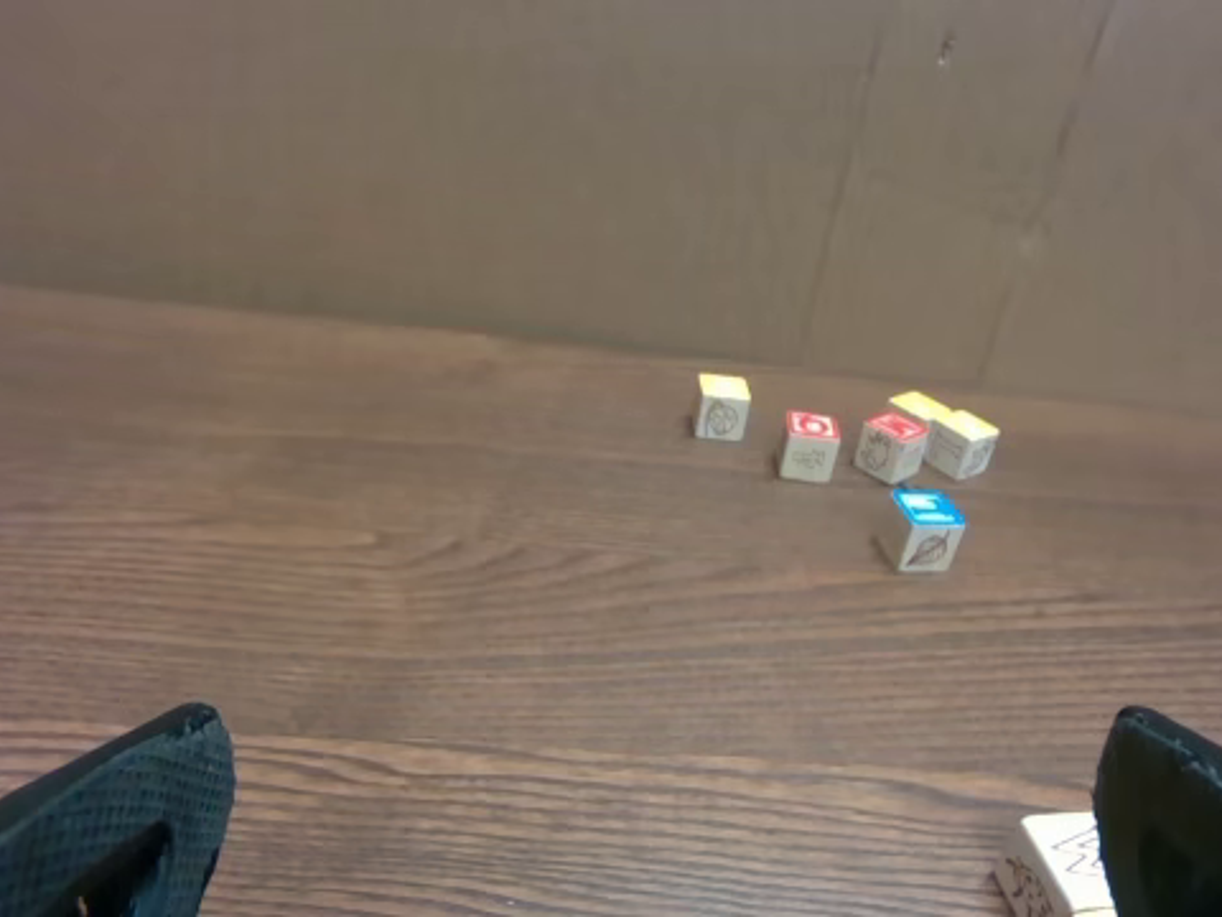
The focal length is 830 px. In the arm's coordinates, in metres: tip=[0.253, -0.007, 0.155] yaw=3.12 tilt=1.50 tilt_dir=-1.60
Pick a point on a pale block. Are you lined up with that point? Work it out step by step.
Pale block: at (810, 449)
Where the gripper would land if lowered vertically: below the picture
Offset right in the picture ≈ 0.113 m
Offset up in the picture ≈ 0.348 m
Picture right, in the arm's axes = (cos(yaw), sin(yaw)) = (cos(3.12), sin(3.12)) = (-1.000, 0.022)
Picture up, in the arm's axes = (-sin(yaw), cos(yaw)) = (-0.022, -1.000)
Move = offset right · picture right + offset up · picture up = 0.113 · (-1.000, 0.022) + 0.348 · (-0.022, -1.000) = (-0.121, -0.346) m
Target = tip + move = (0.253, -0.007) + (-0.121, -0.346) = (0.132, -0.353) m
Distance to move = √((-0.121)² + (-0.346)²) = 0.367 m
Lined up (within 0.02 m)? 0.367 ≥ 0.02, so no
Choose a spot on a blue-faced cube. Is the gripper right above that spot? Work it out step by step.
Blue-faced cube: at (922, 533)
Where the gripper would land if lowered vertically: below the picture
Offset right in the picture ≈ 0.155 m
Offset up in the picture ≈ 0.269 m
Picture right, in the arm's axes = (cos(yaw), sin(yaw)) = (cos(3.12), sin(3.12)) = (-1.000, 0.022)
Picture up, in the arm's axes = (-sin(yaw), cos(yaw)) = (-0.022, -1.000)
Move = offset right · picture right + offset up · picture up = 0.155 · (-1.000, 0.022) + 0.269 · (-0.022, -1.000) = (-0.161, -0.266) m
Target = tip + move = (0.253, -0.007) + (-0.161, -0.266) = (0.092, -0.273) m
Distance to move = √((-0.161)² + (-0.266)²) = 0.311 m
Lined up (within 0.02 m)? 0.311 ≥ 0.02, so no
